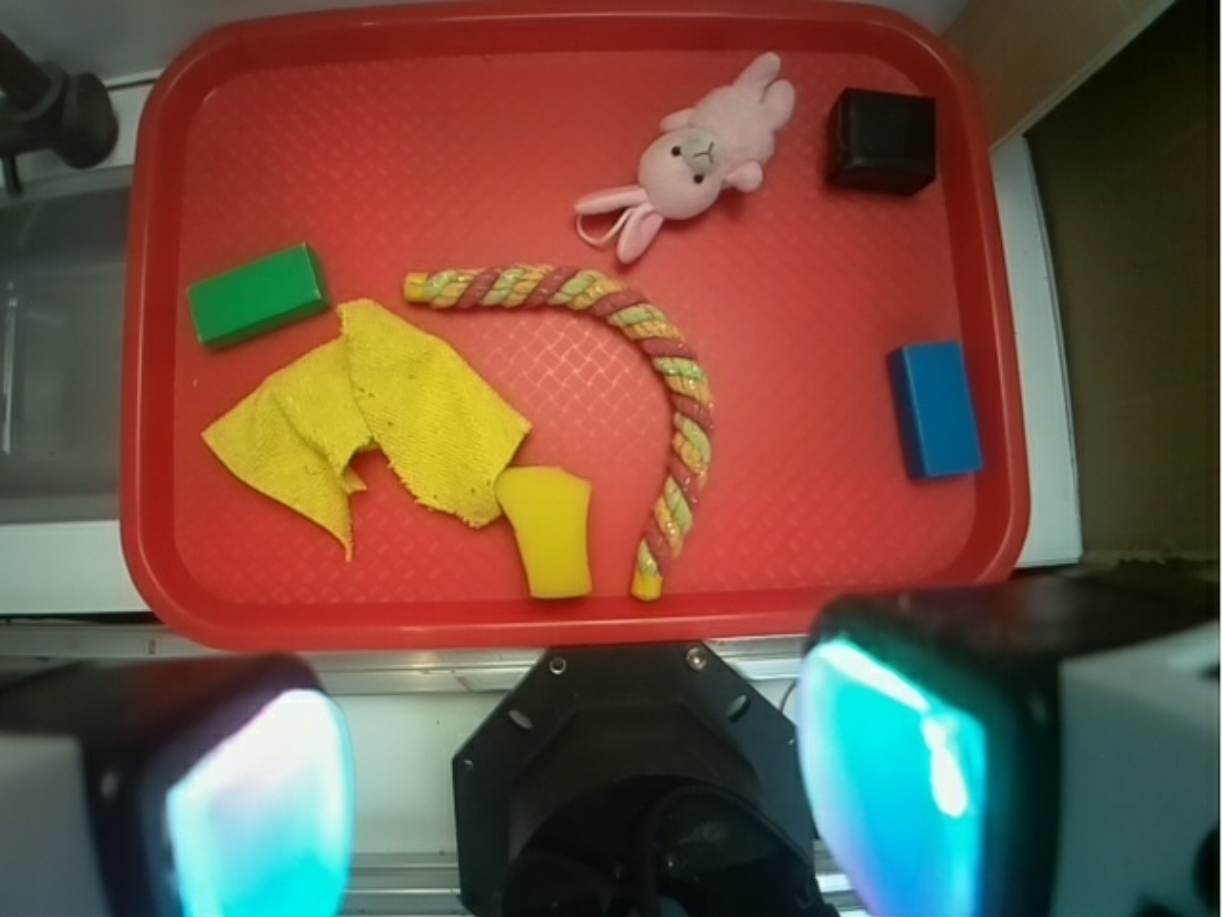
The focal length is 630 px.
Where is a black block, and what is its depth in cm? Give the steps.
Position in the image: (879, 140)
Edge pixels: (827, 137), (937, 148)
Size in pixels = √((937 - 827)² + (148 - 137)²) = 111 px
Real size ≈ 5.0 cm
Distance from the camera = focal length · real size / size in pixels = 630 · 5.0 / 111 = 28.4 cm
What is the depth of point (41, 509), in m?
0.279
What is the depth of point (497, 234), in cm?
29.0
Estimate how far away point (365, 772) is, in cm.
27.3
